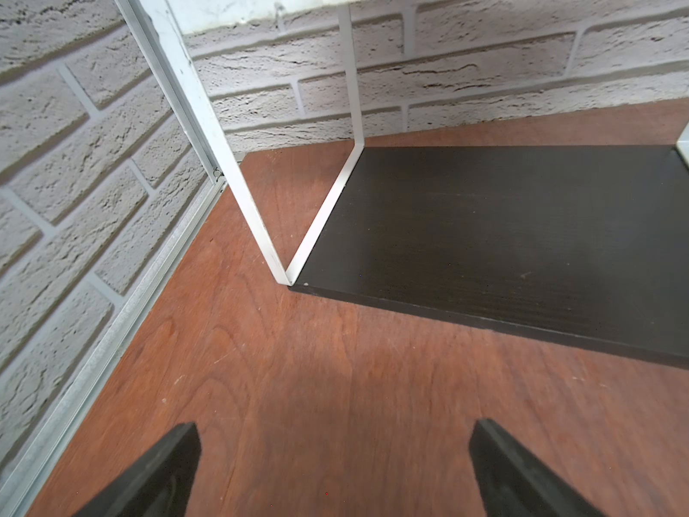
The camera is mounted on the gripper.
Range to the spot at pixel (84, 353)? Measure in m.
0.271 m
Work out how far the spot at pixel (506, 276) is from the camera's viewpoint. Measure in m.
0.208 m
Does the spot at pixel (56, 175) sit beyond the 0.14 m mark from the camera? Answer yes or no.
Yes
